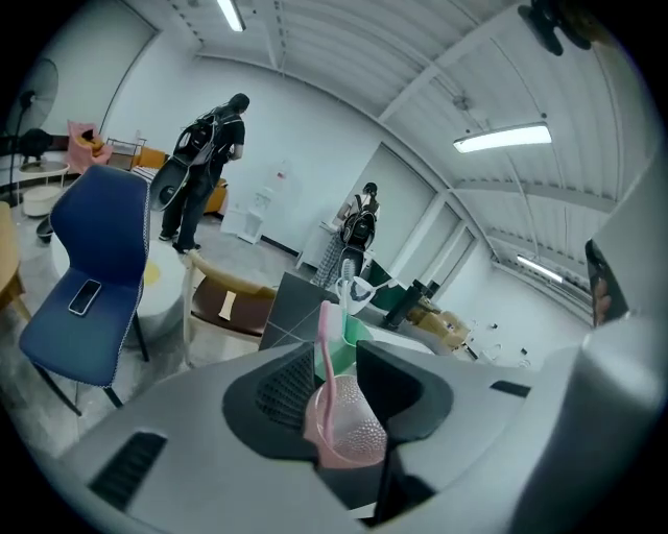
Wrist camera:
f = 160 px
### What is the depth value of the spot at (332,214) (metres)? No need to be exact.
The depth is 2.58 metres.

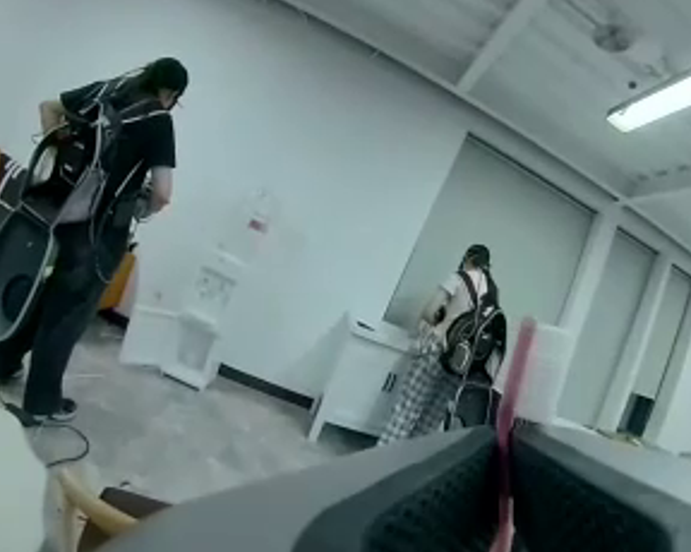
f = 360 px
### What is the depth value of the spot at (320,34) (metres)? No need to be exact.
The depth is 2.65 metres.

